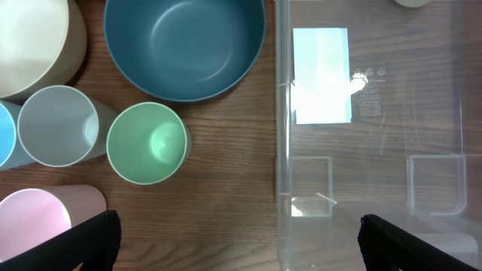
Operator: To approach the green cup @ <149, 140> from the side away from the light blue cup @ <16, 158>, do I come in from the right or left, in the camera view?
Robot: right
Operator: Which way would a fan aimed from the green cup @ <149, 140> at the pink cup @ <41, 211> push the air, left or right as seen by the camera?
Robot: left
